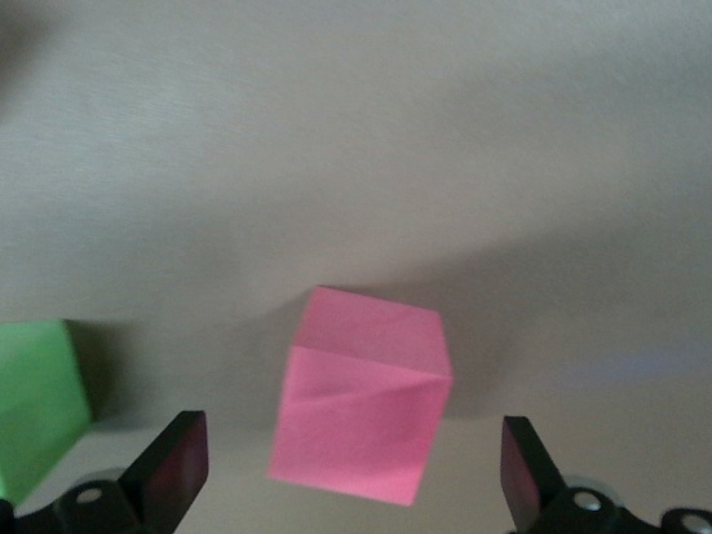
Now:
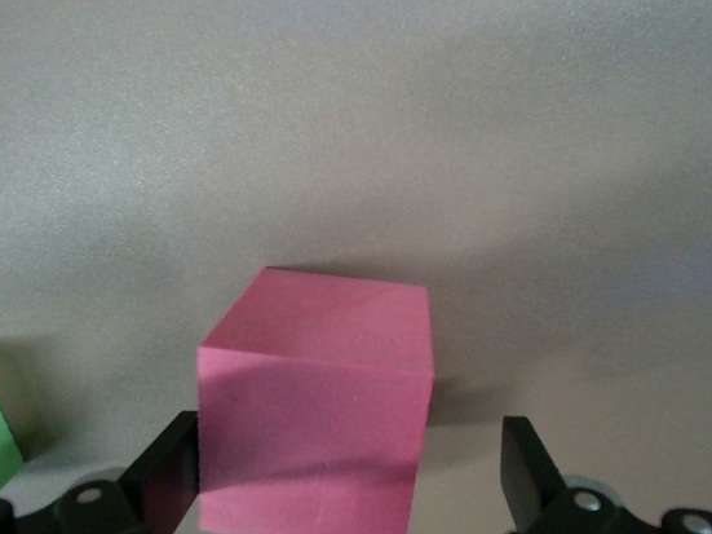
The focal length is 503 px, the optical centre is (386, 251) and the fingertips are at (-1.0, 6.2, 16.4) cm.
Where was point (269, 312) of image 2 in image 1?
[332, 323]
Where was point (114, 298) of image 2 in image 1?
[186, 289]
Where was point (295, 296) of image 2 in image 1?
[347, 312]
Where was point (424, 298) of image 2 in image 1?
[439, 320]
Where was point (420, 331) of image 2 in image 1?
[439, 346]
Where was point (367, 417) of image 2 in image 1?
[402, 405]
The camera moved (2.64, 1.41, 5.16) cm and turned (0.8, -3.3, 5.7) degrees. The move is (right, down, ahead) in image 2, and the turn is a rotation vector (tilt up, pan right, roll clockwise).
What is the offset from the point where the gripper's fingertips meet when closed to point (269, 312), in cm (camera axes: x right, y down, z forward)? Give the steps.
In image 1: (332, 323)
Lens distortion: small
With the camera's turn undone = (332, 323) rotated by (-0.8, 3.3, -5.7) degrees = (369, 333)
Parallax in x = 369 - 269 = 100 px
Pixels from centre = 369 - 386 = -17 px
Depth = (focal length * move right - pixels from centre * move ahead) / parallax = (503 * 2.64 - (-17) * 5.16) / 100 = (1327.92 - (-87.72)) / 100 = 1415.64 / 100 = 14.2 cm
Right of the camera = (x - centre x) * depth / focal length = (269 - 386) * 14.2 / 503 = -3.3 cm
Down from the camera = (y - centre y) * depth / focal length = (312 - 251) * 14.2 / 503 = 1.7 cm
Offset = (right, down, depth) - fingertips = (-3.3, 1.7, 14.2) - (-1.0, 6.2, 16.4) = (-2.3, -4.5, -2.2) cm
Between the fingers? no
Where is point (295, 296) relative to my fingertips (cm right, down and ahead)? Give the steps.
In image 1: (347, 312)
Lens distortion: small
With the camera's turn undone = (347, 312) rotated by (-0.8, 3.3, -5.7) degrees = (383, 321)
Parallax in x = 383 - 295 = 88 px
Pixels from centre = 383 - 386 = -3 px
Depth = (focal length * move right - pixels from centre * move ahead) / parallax = (503 * 2.64 - (-3) * 5.16) / 88 = (1327.92 - (-15.48)) / 88 = 1343.4 / 88 = 15.3 cm
Right of the camera = (x - centre x) * depth / focal length = (295 - 386) * 15.3 / 503 = -2.8 cm
Down from the camera = (y - centre y) * depth / focal length = (296 - 251) * 15.3 / 503 = 1.4 cm
Offset = (right, down, depth) - fingertips = (-2.8, 1.4, 15.3) - (-1.0, 6.2, 16.4) = (-1.8, -4.8, -1.1) cm
Between the fingers? no
